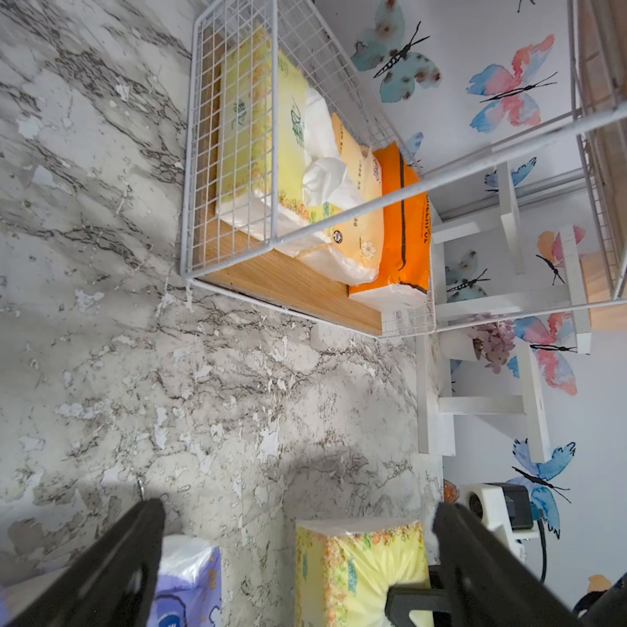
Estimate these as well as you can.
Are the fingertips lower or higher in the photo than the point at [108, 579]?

higher

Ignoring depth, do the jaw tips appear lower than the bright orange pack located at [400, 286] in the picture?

yes

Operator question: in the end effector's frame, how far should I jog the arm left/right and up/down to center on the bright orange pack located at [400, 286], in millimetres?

107 right; 49 down

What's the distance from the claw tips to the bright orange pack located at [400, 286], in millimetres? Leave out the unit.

305

